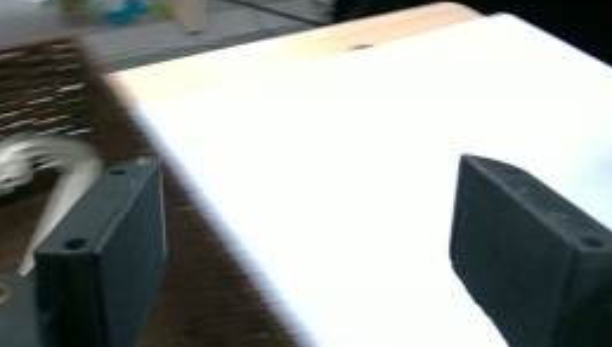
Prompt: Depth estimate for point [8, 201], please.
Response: 365 millimeters.

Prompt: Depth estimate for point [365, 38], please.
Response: 674 millimeters.

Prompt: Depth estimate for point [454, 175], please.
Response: 471 millimeters.

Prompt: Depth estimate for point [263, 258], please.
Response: 370 millimeters.

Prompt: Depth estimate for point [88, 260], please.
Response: 68 millimeters.

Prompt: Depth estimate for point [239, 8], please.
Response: 2055 millimeters.

